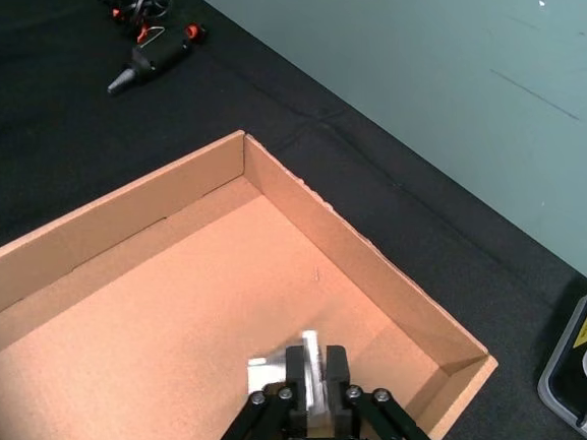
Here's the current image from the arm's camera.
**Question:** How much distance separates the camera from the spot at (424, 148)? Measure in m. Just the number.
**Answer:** 0.662

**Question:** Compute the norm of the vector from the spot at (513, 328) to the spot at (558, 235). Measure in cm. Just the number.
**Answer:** 39.5

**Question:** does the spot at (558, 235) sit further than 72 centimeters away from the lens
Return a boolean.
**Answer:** False

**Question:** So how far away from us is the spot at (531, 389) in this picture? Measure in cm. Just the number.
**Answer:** 23.1

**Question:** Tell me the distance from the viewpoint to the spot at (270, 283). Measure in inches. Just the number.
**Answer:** 9.8

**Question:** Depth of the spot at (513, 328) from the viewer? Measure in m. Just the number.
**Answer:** 0.253

